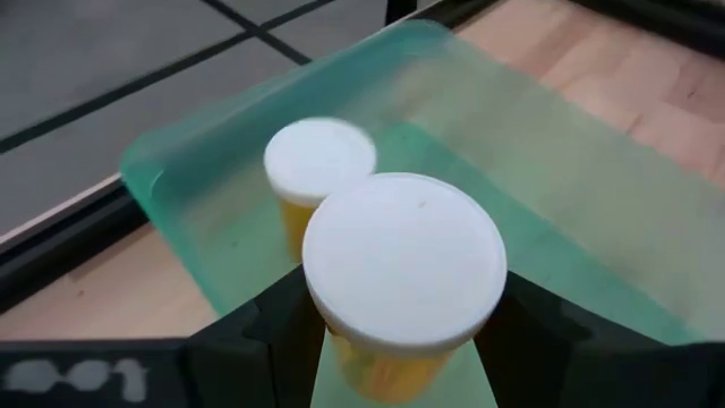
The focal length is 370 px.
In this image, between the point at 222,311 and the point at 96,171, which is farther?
the point at 96,171

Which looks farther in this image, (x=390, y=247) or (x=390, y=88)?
(x=390, y=88)

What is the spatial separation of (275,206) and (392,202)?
0.143 metres

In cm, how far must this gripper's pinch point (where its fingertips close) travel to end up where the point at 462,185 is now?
14.2

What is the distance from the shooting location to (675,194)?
0.244 meters

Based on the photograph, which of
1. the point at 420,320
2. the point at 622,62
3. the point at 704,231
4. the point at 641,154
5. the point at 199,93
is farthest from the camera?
the point at 199,93

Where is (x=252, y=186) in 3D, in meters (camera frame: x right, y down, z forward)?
(-0.069, -0.013, 0.223)

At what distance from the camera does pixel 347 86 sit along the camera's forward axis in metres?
0.230

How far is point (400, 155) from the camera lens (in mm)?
250

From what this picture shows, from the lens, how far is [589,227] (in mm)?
223

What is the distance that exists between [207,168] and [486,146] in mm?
184

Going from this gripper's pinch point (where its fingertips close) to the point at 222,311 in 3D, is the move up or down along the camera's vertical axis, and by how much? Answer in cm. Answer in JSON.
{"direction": "down", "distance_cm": 3.1}

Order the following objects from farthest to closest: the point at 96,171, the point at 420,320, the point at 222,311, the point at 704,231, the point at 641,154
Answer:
the point at 96,171, the point at 641,154, the point at 704,231, the point at 222,311, the point at 420,320

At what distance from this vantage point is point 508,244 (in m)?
0.213

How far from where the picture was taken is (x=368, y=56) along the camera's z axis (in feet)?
0.724

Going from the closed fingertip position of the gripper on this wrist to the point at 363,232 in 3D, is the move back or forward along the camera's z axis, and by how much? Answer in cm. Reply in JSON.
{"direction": "back", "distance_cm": 2.9}

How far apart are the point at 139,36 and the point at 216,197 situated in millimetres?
1902

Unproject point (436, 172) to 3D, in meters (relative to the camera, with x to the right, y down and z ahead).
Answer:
(0.047, -0.023, 0.242)

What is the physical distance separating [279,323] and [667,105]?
0.376m

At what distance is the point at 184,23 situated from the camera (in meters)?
1.746

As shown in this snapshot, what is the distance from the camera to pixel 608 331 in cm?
6.0

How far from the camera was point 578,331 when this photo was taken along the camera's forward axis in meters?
0.061

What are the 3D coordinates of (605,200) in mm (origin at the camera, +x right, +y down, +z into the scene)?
(156, -5, 237)

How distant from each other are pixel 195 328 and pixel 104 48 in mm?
1942

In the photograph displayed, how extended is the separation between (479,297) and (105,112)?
1.682m

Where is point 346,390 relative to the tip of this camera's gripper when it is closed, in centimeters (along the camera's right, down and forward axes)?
(-1.9, 6.1, 5.0)

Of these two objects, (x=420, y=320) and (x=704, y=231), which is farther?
(x=704, y=231)
